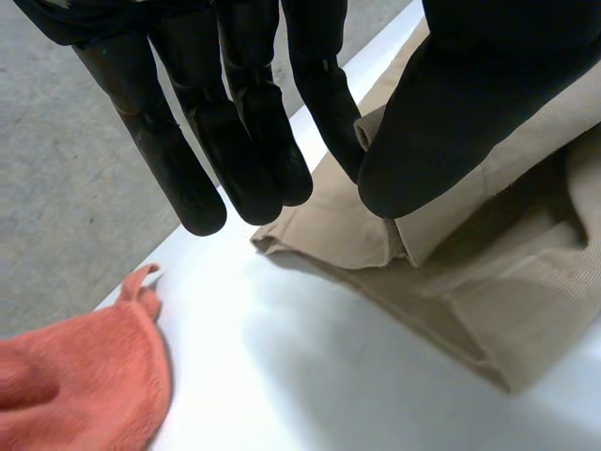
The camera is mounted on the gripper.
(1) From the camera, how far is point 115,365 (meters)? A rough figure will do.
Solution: 0.29 m
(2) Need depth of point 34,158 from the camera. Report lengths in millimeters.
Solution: 523 mm
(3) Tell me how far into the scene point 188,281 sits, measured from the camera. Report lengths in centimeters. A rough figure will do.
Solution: 39 cm
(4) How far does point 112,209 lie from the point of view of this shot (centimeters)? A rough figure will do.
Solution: 58 cm
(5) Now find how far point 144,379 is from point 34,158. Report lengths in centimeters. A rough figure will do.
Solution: 43 cm
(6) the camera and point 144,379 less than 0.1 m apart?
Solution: No
